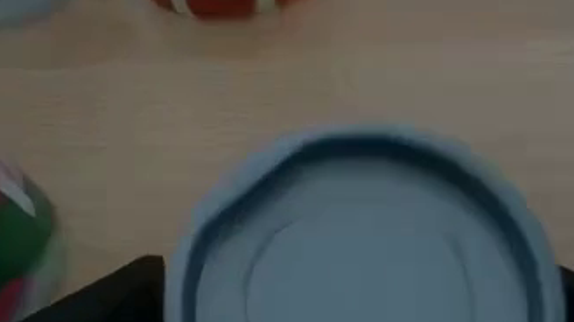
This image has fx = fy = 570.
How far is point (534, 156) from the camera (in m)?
0.140
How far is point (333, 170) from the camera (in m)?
0.102
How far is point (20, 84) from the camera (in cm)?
16.0
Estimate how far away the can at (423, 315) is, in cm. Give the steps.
Physical span ≈ 6.4 cm
Endpoints: (165, 315), (564, 315)
Apparent span = 564 - 165 = 399 px
Distance = focal length * physical span / apparent span = 570 * 6.4 / 399 = 9.1 cm
